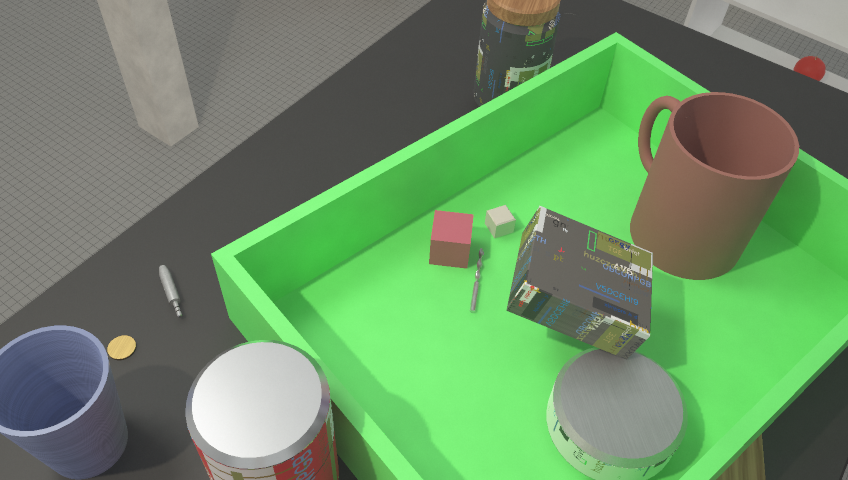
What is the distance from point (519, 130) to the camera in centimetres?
64.3

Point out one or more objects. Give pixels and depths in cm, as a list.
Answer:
- block (500,221): 59.7 cm
- box (583,283): 48.9 cm

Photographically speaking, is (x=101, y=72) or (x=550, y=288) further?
(x=101, y=72)

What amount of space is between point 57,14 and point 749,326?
2.300 meters

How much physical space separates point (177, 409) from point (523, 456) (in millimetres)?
230

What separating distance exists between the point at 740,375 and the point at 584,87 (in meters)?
0.278

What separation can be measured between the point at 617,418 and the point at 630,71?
1.067ft

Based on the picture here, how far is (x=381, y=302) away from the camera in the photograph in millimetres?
565

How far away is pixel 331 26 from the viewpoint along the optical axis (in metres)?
2.301

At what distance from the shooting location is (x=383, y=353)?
1.764 ft

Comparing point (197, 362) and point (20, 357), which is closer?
point (20, 357)

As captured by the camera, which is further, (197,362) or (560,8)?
(560,8)

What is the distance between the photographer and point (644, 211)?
58.5 centimetres

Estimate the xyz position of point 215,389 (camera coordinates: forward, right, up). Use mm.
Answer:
(397, -108, -78)

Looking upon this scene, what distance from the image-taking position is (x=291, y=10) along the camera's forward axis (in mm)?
2344

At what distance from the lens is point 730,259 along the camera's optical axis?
0.577 metres

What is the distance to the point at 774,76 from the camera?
2.491 feet

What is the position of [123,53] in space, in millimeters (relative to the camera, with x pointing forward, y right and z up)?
(1781, -700, 434)
